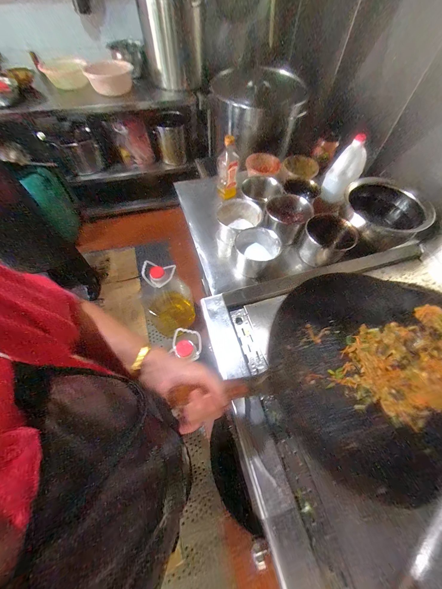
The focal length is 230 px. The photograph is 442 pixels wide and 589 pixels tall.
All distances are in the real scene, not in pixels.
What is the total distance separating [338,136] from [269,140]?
307 mm

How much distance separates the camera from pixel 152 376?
1.139ft

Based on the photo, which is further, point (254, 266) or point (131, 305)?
point (131, 305)

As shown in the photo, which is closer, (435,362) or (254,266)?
(435,362)

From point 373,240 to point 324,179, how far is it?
11.27 inches

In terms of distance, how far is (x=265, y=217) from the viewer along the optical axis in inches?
31.31

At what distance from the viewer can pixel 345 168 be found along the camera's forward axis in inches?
30.97

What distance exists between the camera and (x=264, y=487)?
46.6 centimetres

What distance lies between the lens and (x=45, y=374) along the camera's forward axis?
31.6cm

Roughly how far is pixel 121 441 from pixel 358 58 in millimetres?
1333

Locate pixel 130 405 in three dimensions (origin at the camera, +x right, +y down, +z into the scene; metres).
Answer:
(-0.137, 0.167, 0.346)

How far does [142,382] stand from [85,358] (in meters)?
0.090

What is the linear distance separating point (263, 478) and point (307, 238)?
660mm

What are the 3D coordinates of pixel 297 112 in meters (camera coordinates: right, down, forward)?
(0.336, -0.796, 1.000)

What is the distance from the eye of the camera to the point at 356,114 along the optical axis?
3.075ft

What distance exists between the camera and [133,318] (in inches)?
64.19

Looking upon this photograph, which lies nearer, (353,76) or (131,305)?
(353,76)

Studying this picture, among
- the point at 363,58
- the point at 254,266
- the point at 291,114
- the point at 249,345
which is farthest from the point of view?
the point at 291,114

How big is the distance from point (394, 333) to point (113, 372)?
1.806 feet

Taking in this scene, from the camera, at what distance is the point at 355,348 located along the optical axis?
1.736 feet

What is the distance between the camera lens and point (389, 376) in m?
0.483

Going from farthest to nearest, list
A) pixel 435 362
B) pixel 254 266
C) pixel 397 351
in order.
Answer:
pixel 254 266, pixel 397 351, pixel 435 362

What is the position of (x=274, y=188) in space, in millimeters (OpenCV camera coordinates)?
(201, -397, 859)
